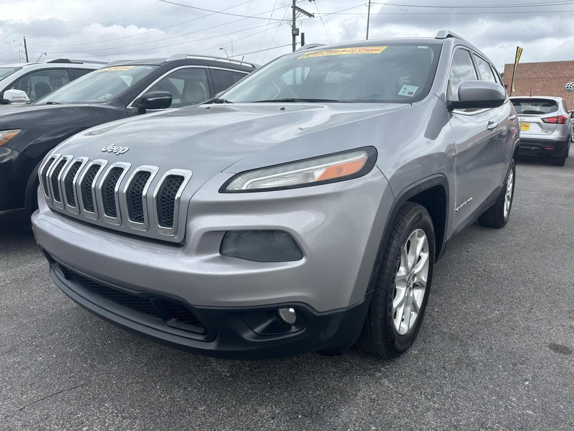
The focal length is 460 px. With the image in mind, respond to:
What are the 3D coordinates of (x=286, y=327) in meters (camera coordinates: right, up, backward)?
(0.00, -0.43, -1.76)

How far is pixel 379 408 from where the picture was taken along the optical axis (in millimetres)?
1921

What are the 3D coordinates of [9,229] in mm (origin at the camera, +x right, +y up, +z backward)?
(-2664, -136, -4410)

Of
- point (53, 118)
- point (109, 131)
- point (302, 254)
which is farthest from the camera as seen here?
point (53, 118)

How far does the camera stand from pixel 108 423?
1.83 m

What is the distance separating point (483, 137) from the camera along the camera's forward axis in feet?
10.3

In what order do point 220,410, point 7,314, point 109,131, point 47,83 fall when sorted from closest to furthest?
point 220,410
point 109,131
point 7,314
point 47,83

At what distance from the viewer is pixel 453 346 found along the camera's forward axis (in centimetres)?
239

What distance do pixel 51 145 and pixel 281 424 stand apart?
2993mm

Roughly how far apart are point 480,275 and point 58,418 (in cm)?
285

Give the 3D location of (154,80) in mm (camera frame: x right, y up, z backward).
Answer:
(-1315, 1343, -4574)

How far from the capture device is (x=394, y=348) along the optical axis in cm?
214

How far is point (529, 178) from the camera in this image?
326 inches

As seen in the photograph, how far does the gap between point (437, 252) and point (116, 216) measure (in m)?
1.74

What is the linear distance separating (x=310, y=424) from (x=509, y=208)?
3.89 meters

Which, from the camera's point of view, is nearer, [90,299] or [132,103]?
[90,299]

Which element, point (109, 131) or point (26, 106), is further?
point (26, 106)

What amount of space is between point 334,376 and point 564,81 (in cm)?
5018

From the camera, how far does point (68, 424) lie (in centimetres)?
183

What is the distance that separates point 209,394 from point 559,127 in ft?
32.7

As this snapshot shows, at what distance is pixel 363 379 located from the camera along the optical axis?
2.12 metres

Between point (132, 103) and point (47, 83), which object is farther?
point (47, 83)

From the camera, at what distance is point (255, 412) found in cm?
191
